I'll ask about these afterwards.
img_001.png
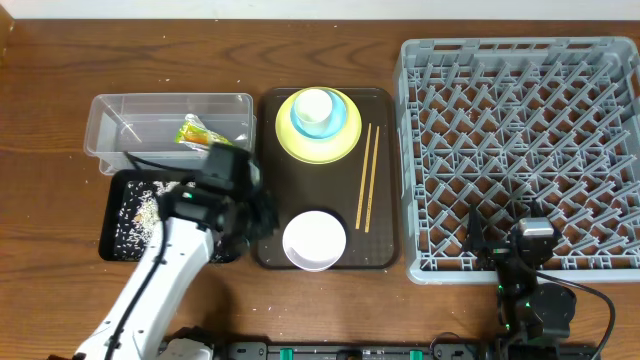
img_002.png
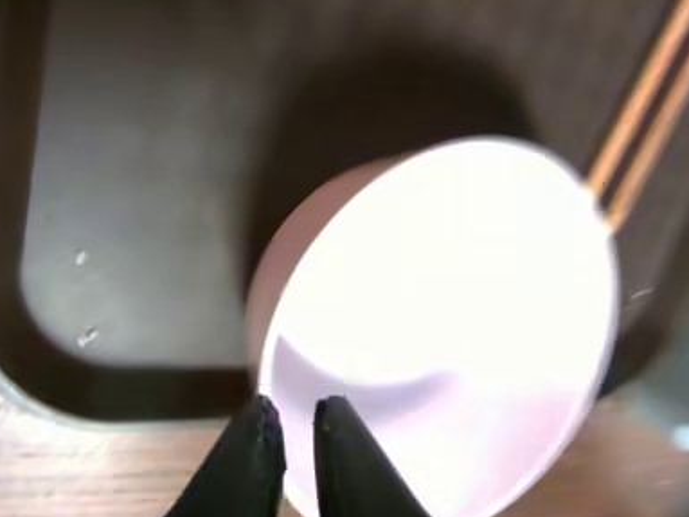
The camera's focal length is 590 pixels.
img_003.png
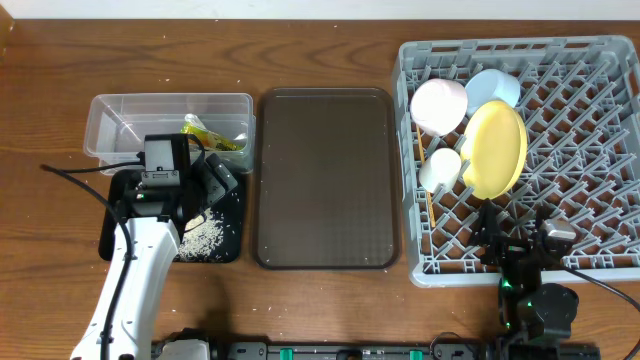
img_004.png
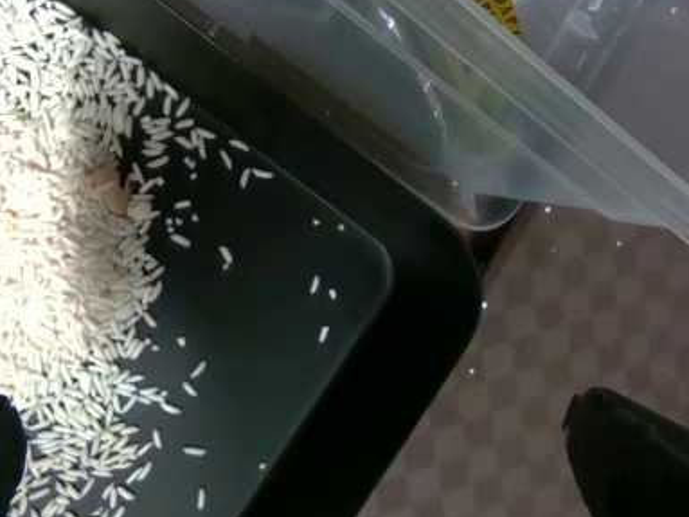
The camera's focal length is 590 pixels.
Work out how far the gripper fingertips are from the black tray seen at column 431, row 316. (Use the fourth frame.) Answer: 10.6 cm.
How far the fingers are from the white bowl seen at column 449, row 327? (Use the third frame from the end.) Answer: 14.1 cm.
